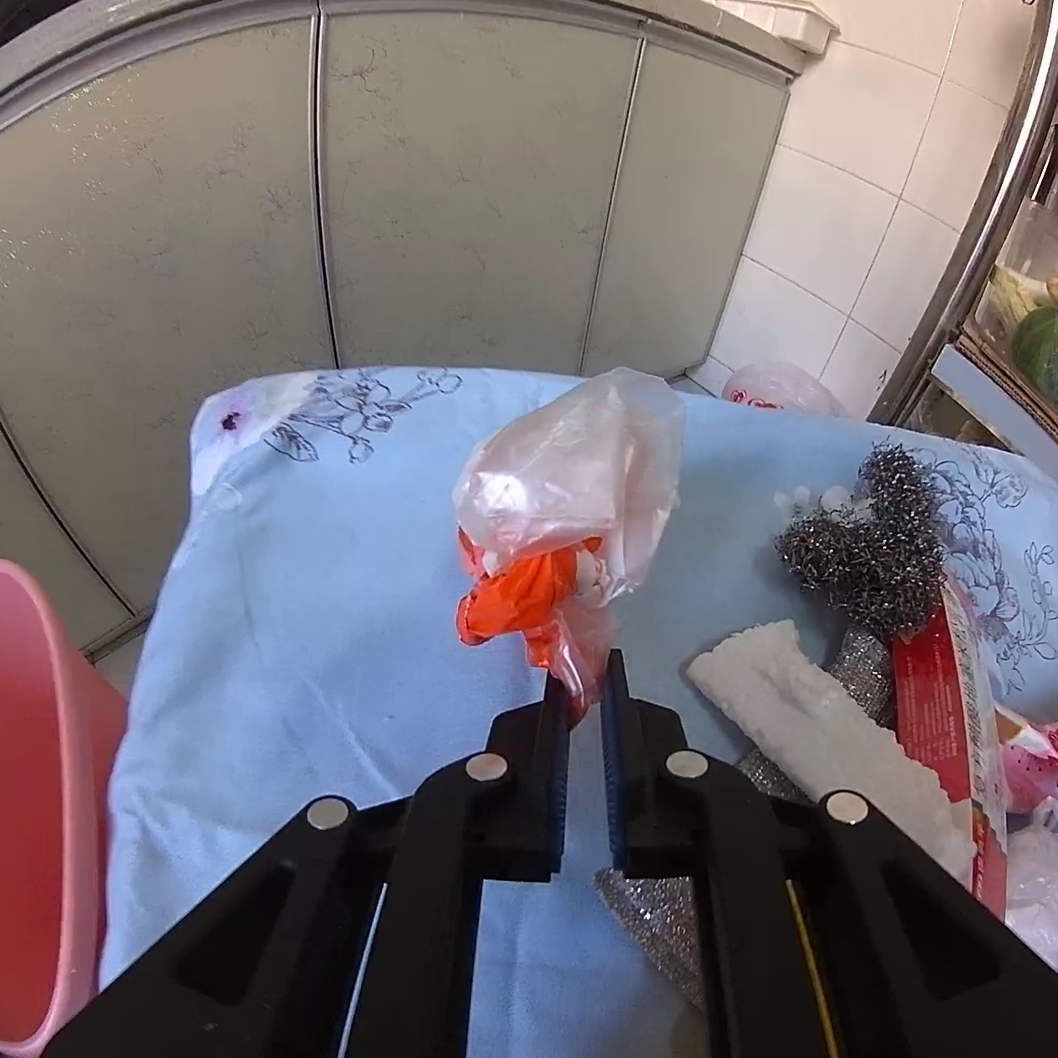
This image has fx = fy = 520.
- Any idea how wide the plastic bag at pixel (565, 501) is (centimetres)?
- approx. 4.5 centimetres
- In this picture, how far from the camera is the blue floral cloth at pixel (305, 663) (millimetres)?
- approx. 137 millimetres
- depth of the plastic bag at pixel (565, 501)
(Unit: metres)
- approx. 0.095 metres
